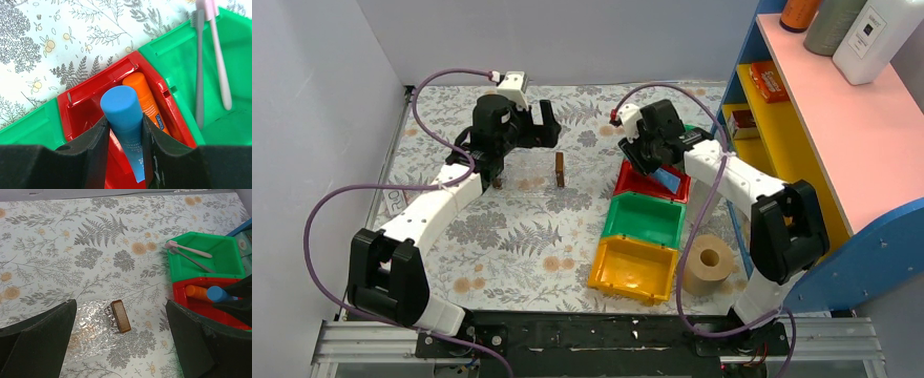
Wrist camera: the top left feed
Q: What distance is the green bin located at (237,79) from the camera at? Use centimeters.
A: I'd say 23 centimeters.
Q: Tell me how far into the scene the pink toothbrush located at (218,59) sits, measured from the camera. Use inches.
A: Depth: 9 inches.
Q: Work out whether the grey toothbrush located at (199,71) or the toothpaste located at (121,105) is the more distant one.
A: The grey toothbrush is farther.
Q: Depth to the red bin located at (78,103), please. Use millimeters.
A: 192 millimeters or so.
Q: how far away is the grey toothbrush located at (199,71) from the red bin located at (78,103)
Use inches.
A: ~7 inches
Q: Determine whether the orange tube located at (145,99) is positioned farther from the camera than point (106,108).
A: Yes
